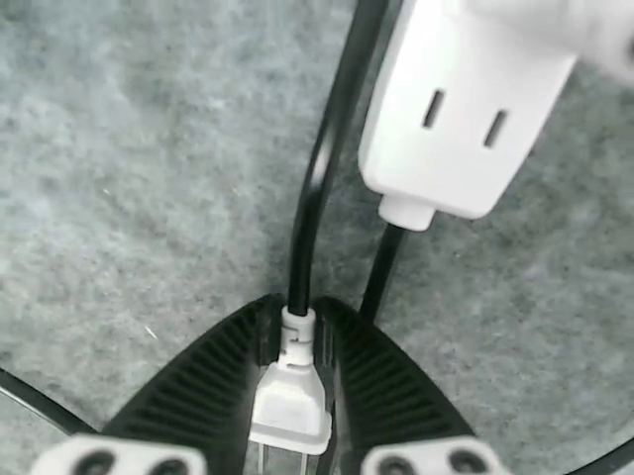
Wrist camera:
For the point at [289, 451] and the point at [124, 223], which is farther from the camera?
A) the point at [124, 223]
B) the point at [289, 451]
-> B
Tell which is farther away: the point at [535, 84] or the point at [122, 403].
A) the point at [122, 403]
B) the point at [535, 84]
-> A
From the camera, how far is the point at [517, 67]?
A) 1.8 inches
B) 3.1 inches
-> B
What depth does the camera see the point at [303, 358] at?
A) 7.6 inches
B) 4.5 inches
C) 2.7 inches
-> B
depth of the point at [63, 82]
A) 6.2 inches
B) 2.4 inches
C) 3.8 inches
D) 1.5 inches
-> C
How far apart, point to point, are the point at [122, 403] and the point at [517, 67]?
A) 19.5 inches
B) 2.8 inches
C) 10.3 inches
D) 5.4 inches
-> D
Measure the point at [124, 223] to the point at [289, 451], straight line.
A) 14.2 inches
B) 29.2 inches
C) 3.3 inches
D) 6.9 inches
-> C
